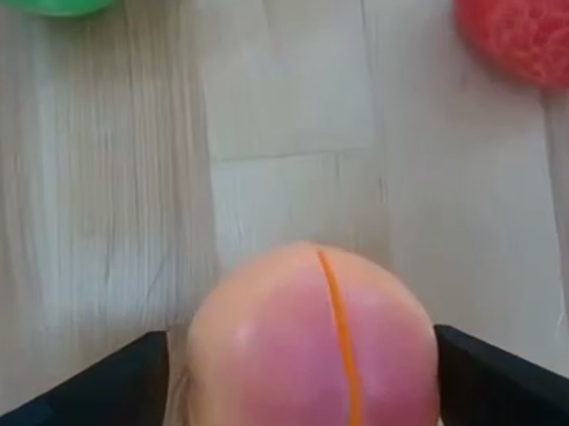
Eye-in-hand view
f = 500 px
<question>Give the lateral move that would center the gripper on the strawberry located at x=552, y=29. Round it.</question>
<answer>right by 5 centimeters</answer>
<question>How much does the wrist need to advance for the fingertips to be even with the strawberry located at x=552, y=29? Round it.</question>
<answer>2 centimeters</answer>
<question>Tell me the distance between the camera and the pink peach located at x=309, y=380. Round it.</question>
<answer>10 centimeters</answer>
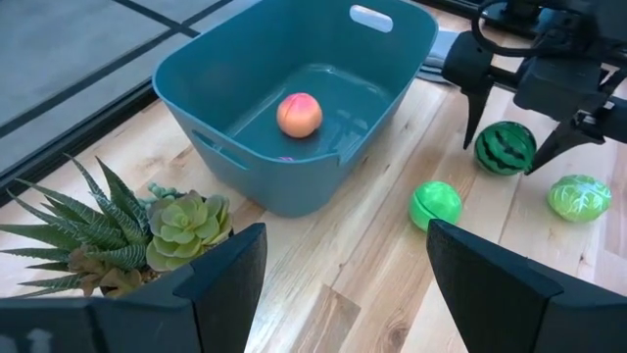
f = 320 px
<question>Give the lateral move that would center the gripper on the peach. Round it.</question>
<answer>left by 3 centimeters</answer>
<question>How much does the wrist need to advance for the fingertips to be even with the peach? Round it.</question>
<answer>27 centimeters</answer>
